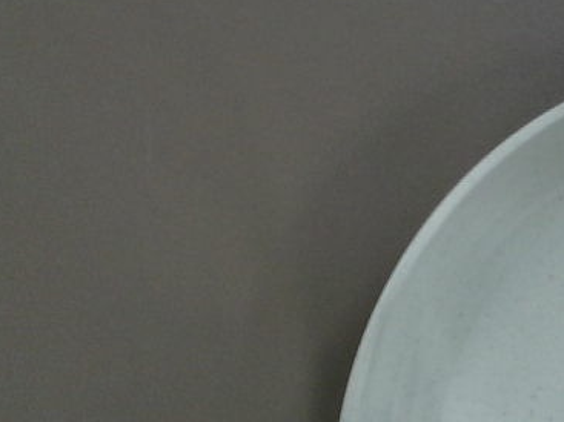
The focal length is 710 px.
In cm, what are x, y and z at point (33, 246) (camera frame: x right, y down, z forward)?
(-5.9, 0.9, 17.9)

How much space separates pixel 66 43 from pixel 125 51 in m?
0.014

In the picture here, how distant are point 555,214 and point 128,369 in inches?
4.36

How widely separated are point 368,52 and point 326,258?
0.176 ft

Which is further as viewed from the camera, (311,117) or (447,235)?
(311,117)

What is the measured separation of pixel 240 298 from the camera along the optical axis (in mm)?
178

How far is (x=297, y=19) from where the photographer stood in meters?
0.184

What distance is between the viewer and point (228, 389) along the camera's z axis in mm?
176

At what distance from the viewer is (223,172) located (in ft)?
0.592

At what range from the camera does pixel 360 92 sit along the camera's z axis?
182mm

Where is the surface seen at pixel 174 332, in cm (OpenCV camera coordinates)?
(-2.6, 3.0, 17.7)

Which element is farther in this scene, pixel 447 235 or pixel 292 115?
pixel 292 115

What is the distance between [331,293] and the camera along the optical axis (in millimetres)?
178

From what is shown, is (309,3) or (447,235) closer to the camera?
(447,235)

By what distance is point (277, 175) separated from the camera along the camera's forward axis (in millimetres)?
180

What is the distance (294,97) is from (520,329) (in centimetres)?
8.1

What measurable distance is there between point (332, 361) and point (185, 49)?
0.086 m

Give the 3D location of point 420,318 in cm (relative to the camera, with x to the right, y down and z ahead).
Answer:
(3.2, 2.5, 16.2)

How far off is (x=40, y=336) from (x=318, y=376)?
67 millimetres

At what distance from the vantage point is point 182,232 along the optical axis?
7.05 inches

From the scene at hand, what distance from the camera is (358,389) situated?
0.157 m
